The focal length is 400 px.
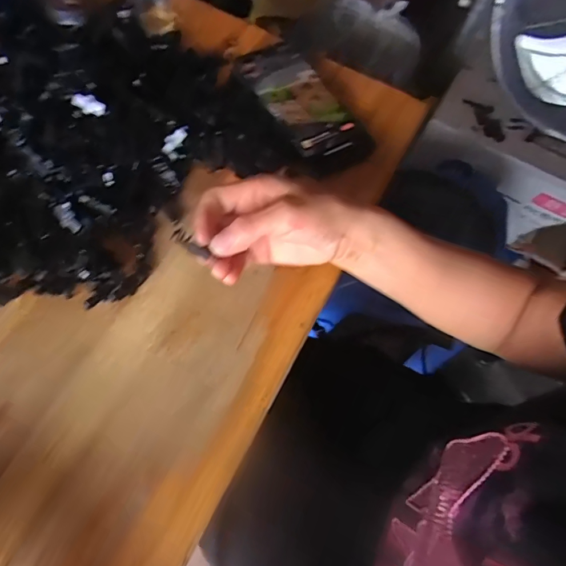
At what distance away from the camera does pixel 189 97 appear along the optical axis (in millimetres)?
389

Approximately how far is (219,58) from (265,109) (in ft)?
0.360

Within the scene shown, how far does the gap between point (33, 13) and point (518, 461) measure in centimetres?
60.5

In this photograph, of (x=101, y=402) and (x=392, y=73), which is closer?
(x=101, y=402)

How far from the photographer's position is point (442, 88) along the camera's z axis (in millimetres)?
877

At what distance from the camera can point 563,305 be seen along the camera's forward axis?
32.0cm

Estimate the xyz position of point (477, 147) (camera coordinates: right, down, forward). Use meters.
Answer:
(0.345, -0.246, 0.793)

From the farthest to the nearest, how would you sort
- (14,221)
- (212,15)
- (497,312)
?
(212,15) > (497,312) > (14,221)

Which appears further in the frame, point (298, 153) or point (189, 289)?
point (298, 153)

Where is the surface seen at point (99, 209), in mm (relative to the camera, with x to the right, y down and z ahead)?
(-159, -63, 331)

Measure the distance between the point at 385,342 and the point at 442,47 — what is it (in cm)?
55.8

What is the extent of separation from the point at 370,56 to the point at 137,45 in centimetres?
50.4

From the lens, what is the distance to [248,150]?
39.1cm

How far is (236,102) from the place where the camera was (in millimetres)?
407

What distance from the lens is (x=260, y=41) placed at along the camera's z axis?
1.621 feet

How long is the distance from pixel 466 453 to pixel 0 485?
0.311 meters

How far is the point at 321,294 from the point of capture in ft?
1.157

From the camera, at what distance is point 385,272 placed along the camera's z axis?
0.334m

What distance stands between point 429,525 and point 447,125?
0.711 m

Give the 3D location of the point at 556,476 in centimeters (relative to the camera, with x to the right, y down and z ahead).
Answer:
(12.8, 9.3, 20.8)

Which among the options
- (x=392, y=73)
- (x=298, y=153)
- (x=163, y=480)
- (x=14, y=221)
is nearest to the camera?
(x=163, y=480)

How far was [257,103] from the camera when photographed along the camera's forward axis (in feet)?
1.363
